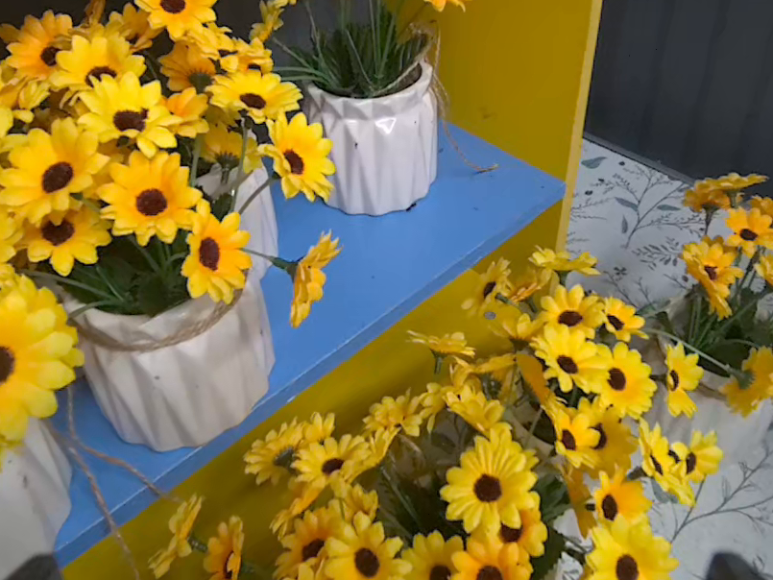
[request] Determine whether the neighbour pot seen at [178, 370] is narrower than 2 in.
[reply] No.
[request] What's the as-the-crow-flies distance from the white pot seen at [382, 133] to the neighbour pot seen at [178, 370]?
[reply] The distance is about 0.190 m.
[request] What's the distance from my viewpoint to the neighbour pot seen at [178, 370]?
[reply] I'd estimate 0.278 m.
